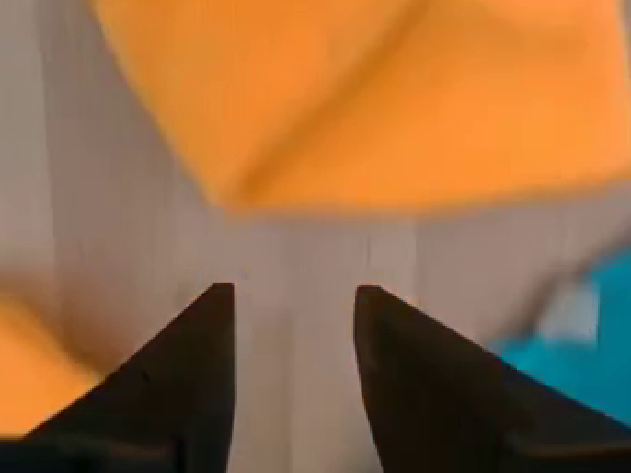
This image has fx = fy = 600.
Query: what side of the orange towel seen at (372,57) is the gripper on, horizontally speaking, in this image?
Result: left
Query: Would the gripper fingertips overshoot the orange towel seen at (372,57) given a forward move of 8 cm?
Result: No
